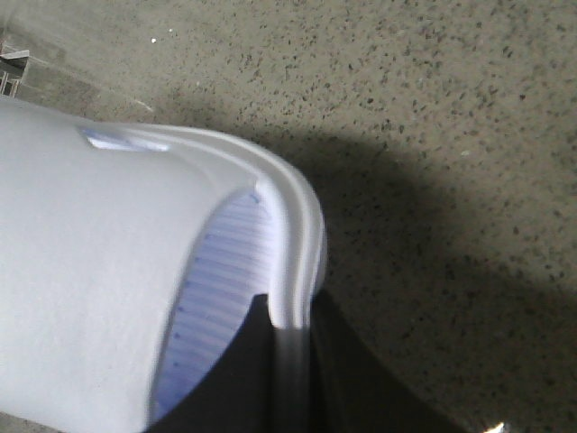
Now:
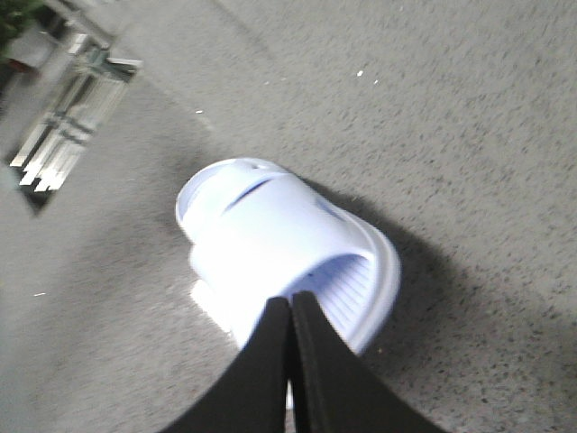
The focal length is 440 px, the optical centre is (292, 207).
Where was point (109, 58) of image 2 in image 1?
[3, 54]
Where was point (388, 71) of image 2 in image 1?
out of view
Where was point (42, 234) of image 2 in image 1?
out of view
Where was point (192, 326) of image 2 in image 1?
hidden
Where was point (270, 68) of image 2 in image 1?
[156, 17]
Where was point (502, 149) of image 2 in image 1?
[474, 54]
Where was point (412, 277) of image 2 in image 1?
[373, 286]
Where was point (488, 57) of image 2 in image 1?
out of view
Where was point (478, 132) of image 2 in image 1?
[432, 36]
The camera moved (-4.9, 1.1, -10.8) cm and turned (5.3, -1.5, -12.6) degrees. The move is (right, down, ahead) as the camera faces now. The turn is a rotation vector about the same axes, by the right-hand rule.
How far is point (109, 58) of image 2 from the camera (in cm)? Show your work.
Same point in image 1: (3, 54)
Lens distortion: small
Without the rotation = (3, 54) rotated by (-5.3, 1.5, 12.6) degrees = (62, 45)
Shift in x = 62 − 109 = -47 px
Pixels from centre = 62 − 292 = -230 px
Depth = (focal length × move right − pixels from centre × move ahead) / shift = (440 × (-4.9) − (-230) × (-10.8)) / (-47) = (-2156 − 2484) / (-47) = -4640 / (-47) = 98.7 cm
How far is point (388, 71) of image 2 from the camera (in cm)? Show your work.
Same point in image 1: out of view, so can't triangulate
Estimated depth ≈ 38.9 cm
